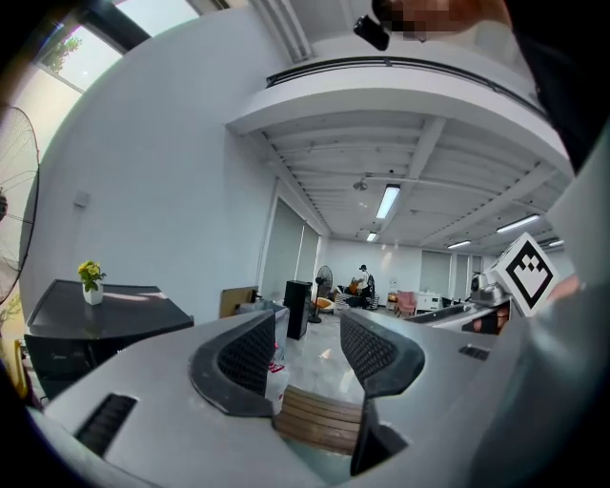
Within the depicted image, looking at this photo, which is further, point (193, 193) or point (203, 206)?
point (203, 206)

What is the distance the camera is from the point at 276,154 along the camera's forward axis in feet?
6.256

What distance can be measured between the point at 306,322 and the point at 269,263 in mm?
1370

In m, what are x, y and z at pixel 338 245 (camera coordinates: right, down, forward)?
(1.213, 0.110, 5.545)

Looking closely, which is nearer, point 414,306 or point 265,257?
point 265,257

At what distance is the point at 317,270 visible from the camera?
5.289 meters

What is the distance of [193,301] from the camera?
1054 millimetres

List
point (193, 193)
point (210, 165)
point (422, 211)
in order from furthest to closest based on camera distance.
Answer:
point (422, 211), point (210, 165), point (193, 193)

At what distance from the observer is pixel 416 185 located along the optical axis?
6.508ft

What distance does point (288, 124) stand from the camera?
141.4 cm

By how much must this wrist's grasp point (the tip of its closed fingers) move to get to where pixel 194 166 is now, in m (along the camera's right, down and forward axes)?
(-0.980, -0.712, 0.853)

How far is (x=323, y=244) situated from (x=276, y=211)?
313.8cm

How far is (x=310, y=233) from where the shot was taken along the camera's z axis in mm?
4466

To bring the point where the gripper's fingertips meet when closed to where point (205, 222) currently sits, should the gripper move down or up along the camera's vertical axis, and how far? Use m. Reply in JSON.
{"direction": "up", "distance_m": 0.240}

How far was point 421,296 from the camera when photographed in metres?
4.347

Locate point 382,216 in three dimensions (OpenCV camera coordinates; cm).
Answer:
(150.7, -52.1, 268.4)

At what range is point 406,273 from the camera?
4.812 m

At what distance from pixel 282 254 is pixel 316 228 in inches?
83.59

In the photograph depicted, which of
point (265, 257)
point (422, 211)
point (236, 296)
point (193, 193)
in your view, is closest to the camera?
point (193, 193)

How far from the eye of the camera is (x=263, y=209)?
1995 mm

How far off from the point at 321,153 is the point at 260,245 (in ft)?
5.154

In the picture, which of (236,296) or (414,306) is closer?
(236,296)

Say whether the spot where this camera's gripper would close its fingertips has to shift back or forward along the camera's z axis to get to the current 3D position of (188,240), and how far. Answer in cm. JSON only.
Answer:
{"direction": "forward", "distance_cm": 90.3}

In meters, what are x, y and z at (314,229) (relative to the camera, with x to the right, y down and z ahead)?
(0.205, -0.445, 4.719)

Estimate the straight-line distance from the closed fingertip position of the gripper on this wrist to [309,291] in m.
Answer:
2.619

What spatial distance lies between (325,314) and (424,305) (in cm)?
386.5

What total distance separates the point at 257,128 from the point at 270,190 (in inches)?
38.13
